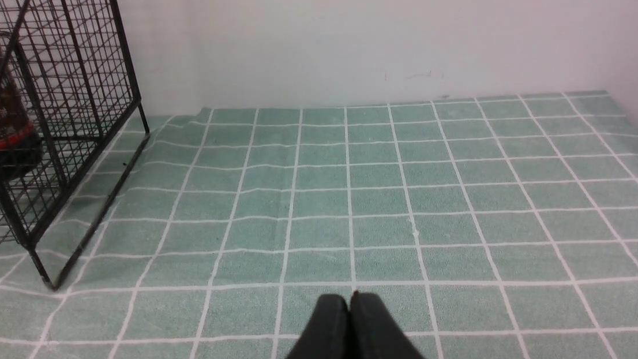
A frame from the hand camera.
**Question:** In this picture, how far from the camera is the rack at pixel x=83, y=101? Roughly is fine.
**Answer:** 587 mm

**Question:** Measure how much further back the spot at pixel x=83, y=10 is relative to the spot at pixel x=612, y=191. Roughly is fine.
**Answer:** 76 mm

**Question:** Find the depth of the spot at pixel x=478, y=127. Roughly is fine.
**Answer:** 570 mm

**Question:** The spot at pixel x=180, y=298 is how far from the camera? Roughly is fine.
**Answer:** 395 mm

**Question:** The spot at pixel x=379, y=92 from the rack at pixel x=83, y=101, distance? Roughly is fine.
**Answer:** 333 mm

**Question:** What distance is the spot at pixel x=379, y=92 from the camera at? Roughly is fine.
**Answer:** 624 mm

